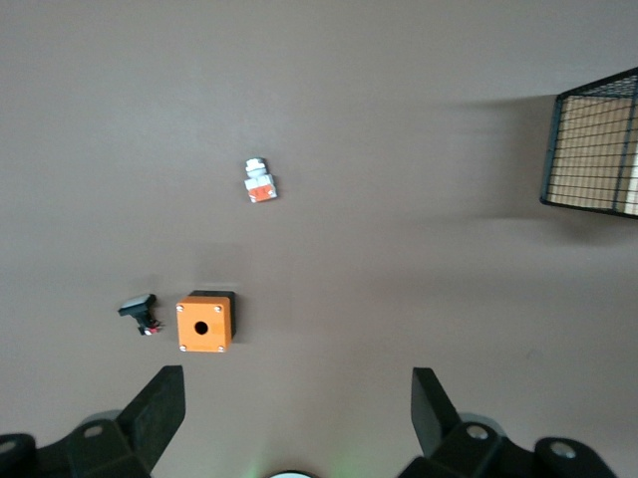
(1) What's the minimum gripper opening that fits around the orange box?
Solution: About 8.4 cm across.
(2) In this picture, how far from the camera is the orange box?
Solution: Its depth is about 57.7 cm.
